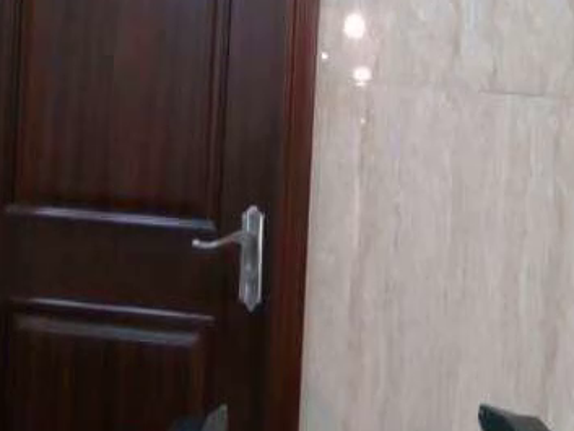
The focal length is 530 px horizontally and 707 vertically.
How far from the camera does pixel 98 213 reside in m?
1.08

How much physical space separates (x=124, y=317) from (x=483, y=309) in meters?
0.69

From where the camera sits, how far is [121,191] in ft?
3.53

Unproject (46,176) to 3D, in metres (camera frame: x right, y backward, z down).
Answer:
(-0.481, -1.098, -0.058)

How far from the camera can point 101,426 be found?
1065 mm

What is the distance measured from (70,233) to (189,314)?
27.1 cm

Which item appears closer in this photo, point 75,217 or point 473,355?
point 473,355

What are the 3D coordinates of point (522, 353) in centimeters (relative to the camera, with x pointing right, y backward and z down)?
(40.5, -86.6, 17.7)

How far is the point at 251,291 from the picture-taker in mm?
1022

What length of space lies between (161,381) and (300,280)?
0.35 m

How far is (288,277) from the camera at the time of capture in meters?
0.90

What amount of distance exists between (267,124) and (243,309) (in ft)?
0.90

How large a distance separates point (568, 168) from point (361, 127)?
35.8 cm

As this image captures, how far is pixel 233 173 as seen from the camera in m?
1.04

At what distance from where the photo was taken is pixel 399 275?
2.946 ft

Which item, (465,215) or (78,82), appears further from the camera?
(78,82)

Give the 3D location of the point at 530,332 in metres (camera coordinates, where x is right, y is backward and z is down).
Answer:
(0.419, -0.866, 0.150)

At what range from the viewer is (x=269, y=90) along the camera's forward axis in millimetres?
1040

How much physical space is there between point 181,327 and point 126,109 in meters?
0.34

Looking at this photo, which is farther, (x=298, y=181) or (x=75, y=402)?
(x=75, y=402)

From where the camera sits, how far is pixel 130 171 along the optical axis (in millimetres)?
1075
